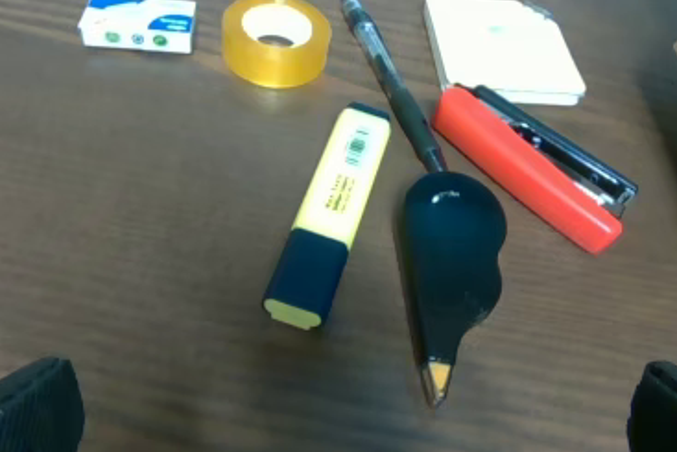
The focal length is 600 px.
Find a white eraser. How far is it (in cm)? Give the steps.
Pixel: (141, 23)
Opposite edges: (80, 18), (192, 27)
Size in the image = √((192 - 80)² + (27 - 18)²) = 112 px
Actual size ≈ 5.4 cm
Depth = focal length · actual size / size in the image = 600 · 5.4 / 112 = 28.9 cm
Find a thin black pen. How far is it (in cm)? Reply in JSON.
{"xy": [380, 67], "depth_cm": 31.5}
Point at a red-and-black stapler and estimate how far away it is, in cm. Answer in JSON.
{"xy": [532, 166], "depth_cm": 27.3}
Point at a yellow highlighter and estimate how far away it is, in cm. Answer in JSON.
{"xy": [331, 214], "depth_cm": 24.1}
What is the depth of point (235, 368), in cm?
21.2
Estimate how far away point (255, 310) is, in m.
0.227
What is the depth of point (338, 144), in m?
0.265
